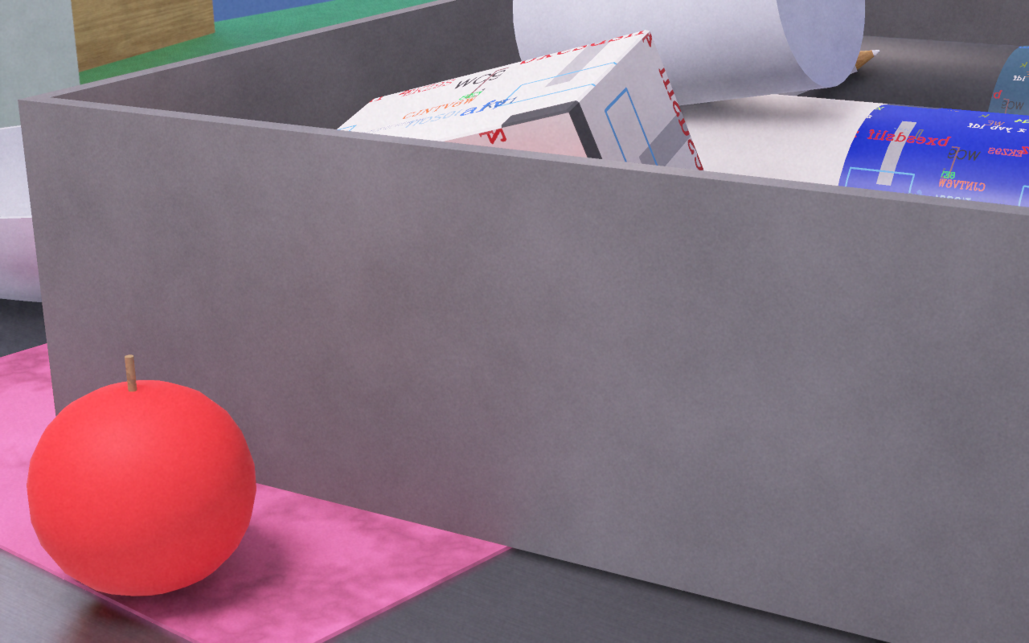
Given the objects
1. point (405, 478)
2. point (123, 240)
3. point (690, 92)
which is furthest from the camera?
point (690, 92)

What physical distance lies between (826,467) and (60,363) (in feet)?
0.944

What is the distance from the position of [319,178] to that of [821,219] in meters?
0.162

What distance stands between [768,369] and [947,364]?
0.049 m

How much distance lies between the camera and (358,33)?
2.419ft

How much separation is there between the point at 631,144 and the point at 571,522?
13.1 centimetres

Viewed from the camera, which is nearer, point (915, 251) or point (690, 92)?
point (915, 251)

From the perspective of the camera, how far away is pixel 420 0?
21.765 ft

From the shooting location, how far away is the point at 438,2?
78.5 centimetres

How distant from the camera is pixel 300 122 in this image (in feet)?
2.343

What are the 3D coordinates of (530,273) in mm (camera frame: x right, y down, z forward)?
(4, -13, 504)

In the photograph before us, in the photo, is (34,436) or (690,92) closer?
(34,436)

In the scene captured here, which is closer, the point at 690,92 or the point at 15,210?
the point at 690,92

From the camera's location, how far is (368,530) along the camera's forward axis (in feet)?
1.809

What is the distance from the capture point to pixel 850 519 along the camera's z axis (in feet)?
1.541

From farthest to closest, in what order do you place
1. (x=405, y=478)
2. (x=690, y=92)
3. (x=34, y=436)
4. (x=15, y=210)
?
(x=15, y=210), (x=690, y=92), (x=34, y=436), (x=405, y=478)

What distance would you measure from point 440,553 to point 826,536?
12.1 centimetres

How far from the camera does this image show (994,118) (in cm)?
66.0

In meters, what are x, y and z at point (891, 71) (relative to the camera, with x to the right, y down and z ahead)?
(0.169, -0.112, 0.805)

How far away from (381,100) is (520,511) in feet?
0.638

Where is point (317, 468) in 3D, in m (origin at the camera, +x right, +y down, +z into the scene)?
(-0.063, 0.047, 0.572)

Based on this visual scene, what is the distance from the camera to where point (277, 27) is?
611.5 centimetres

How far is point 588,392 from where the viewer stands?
505 millimetres
